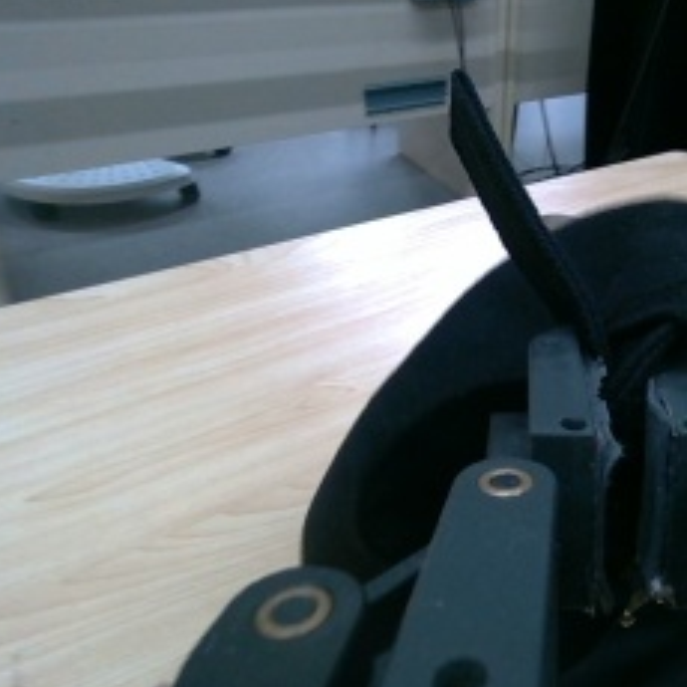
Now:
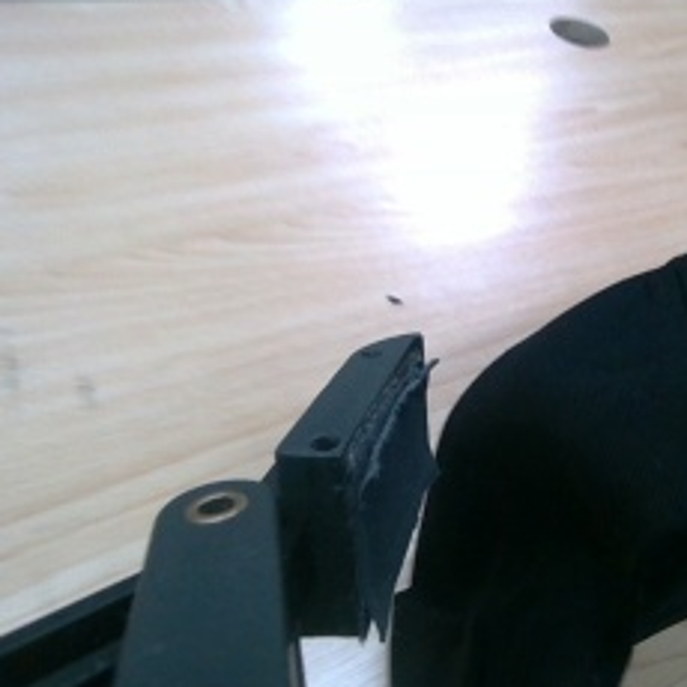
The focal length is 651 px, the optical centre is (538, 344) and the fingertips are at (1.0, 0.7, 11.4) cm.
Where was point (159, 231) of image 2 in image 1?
[169, 516]
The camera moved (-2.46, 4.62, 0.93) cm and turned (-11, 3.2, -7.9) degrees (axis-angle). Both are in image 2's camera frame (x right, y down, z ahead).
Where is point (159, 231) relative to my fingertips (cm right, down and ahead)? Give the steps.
Match in image 1: (169, 516)
Lens distortion: small
With the camera's turn undone = (169, 516) rotated by (11, -3.2, 7.9) degrees = (117, 336)
Disparity in y = 336 - 231 = 105 px
Pixels from centre = 336 - 344 = -8 px
Depth = (focal length * move down - pixels from centre * move ahead) / disparity = (651 * 4.62 - (-8) * 0.93) / 105 = (3007.62 - (-7.44)) / 105 = 3015.06 / 105 = 28.7 cm
Right of the camera = (x - centre x) * depth / focal length = (159 - 538) * 28.7 / 651 = -16.7 cm
Down from the camera = (y - centre y) * depth / focal length = (231 - 344) * 28.7 / 651 = -5.0 cm
From the fingertips = (right, down, depth) - fingertips = (-16.7, -5.0, 28.7) - (1.0, 0.7, 11.4) = (-17.7, -5.7, 17.3) cm
If I closed now, would that point be between the fingertips? no
